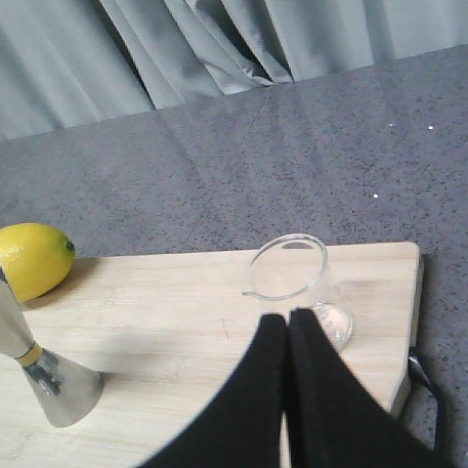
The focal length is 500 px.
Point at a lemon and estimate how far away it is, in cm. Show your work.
Pixel: (35, 253)
Opposite edges: (3, 228), (57, 284)
Size in the image = √((57 − 3)² + (284 − 228)²) = 78 px
True size ≈ 6.4 cm
Distance = focal length × true size / size in the image = 500 × 6.4 / 78 = 41.0 cm
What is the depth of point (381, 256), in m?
0.341
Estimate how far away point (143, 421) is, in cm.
30.6
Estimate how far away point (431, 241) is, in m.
0.362
